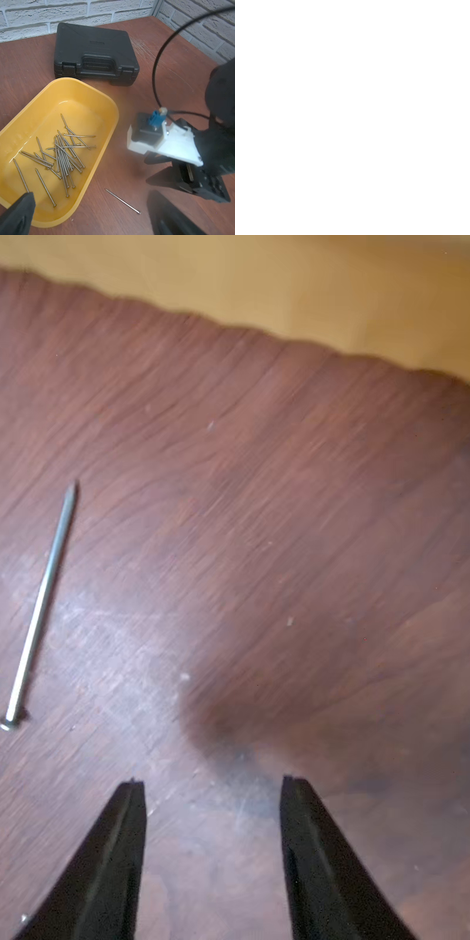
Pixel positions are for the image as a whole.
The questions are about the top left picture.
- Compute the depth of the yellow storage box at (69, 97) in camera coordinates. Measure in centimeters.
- 32.2 centimeters
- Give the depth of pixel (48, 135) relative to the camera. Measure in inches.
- 10.5 inches
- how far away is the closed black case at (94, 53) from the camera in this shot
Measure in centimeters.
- 35.5 centimeters
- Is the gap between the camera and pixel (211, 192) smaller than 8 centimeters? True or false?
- False
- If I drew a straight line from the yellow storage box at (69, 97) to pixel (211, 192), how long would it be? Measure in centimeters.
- 30.6 centimeters
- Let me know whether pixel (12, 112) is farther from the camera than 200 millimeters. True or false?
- True
